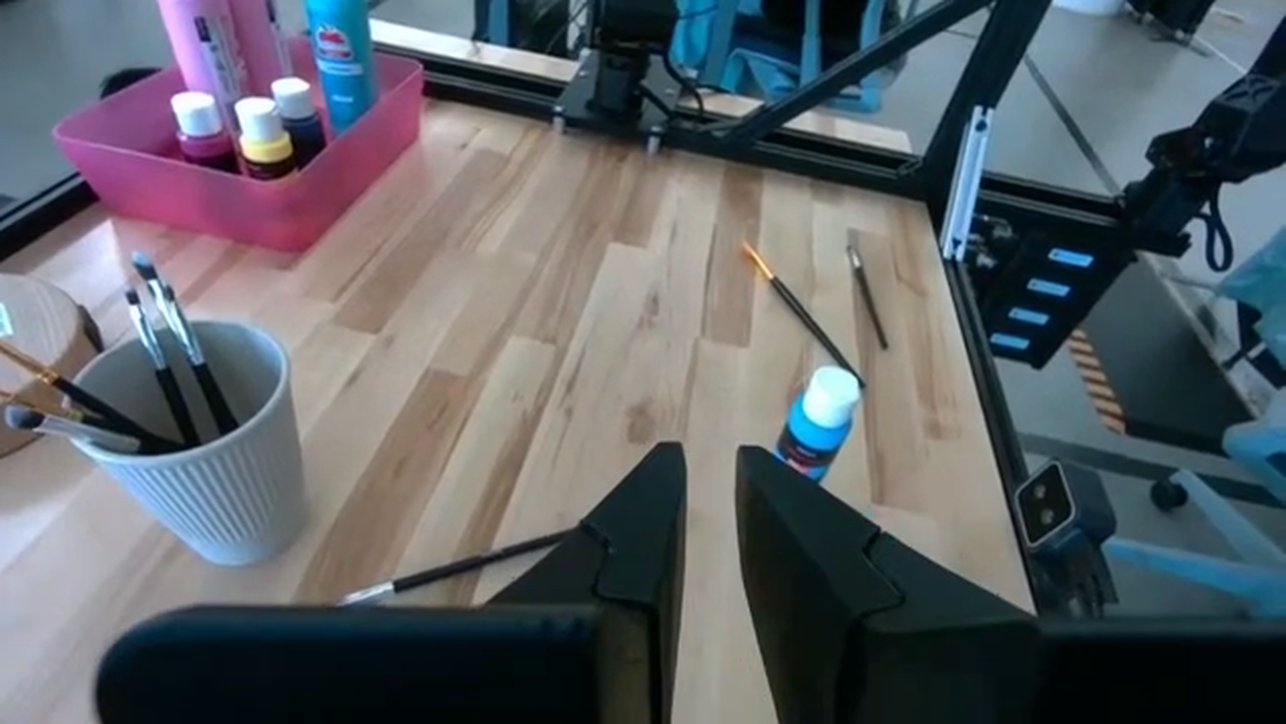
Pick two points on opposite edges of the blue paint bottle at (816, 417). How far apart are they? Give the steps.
Physical size ≈ 3.3 cm
Endpoints: (793, 404), (847, 435)
Size in pixels = √((847 - 793)² + (435 - 404)²) = 62 px
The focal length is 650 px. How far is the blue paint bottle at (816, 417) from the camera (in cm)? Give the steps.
Distance from the camera = focal length × physical size / size in pixels = 650 × 3.3 / 62 = 34.6 cm
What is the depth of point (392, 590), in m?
0.334
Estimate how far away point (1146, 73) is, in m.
4.091
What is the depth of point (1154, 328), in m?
2.222
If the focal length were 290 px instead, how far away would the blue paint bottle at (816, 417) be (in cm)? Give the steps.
Distance from the camera = focal length × physical size / size in pixels = 290 × 3.3 / 62 = 15.4 cm
